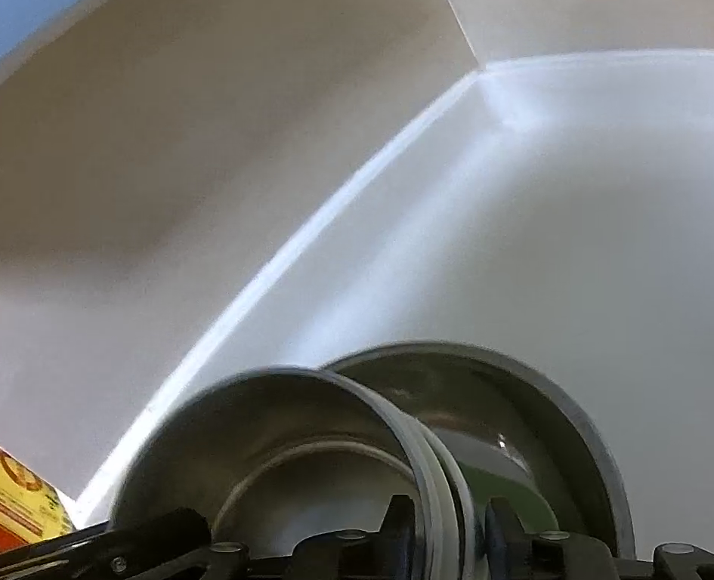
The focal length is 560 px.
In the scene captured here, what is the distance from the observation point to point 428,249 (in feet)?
1.356

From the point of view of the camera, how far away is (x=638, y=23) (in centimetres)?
36.0

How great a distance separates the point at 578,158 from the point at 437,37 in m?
0.163

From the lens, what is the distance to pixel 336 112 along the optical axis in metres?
0.406

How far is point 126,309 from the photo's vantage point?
1.066 feet

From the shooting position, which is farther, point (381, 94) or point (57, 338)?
point (381, 94)

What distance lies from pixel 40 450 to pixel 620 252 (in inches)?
14.44

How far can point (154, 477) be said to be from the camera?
0.165 m

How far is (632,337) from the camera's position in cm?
26.5

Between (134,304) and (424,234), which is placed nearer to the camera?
(134,304)

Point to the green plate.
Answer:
(526, 510)

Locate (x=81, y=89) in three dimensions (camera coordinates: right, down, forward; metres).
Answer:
(-0.162, -0.119, 0.287)

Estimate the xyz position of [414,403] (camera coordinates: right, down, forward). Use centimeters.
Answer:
(2.5, 5.1, 24.9)

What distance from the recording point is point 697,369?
0.758 feet

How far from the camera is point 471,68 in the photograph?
48.7 centimetres

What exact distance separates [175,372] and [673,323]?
0.294 m

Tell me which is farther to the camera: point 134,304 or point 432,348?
point 134,304
